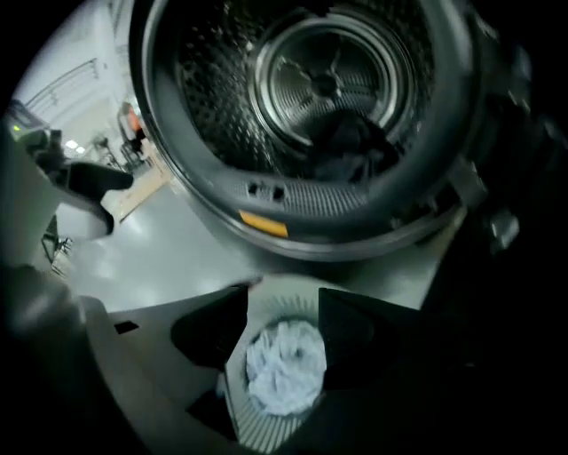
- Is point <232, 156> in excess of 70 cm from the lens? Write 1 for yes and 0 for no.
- 0
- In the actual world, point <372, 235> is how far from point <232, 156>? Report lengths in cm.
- About 43.7 cm, straight-line.
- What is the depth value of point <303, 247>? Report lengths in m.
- It's about 0.222 m away.
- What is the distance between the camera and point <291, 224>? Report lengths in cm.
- It's about 21.1 cm away.
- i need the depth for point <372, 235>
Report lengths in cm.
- Looks like 14.5 cm.
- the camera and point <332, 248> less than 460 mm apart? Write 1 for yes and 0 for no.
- 1
